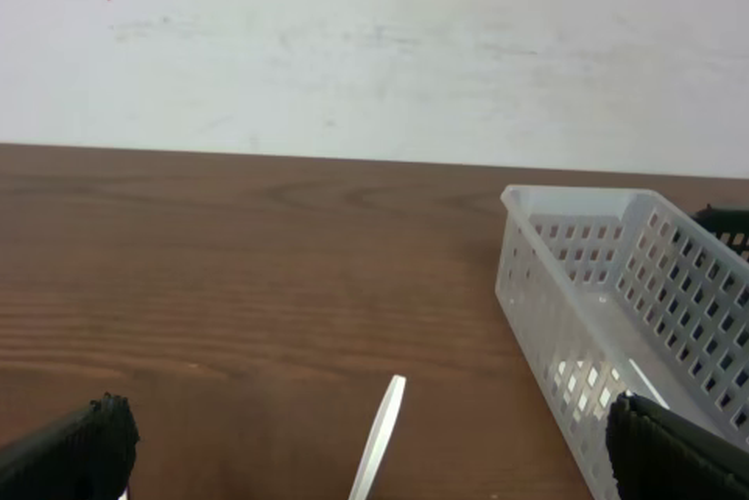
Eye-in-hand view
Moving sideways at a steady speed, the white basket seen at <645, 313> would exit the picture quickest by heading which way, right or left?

right

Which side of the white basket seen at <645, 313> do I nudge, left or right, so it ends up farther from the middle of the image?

left

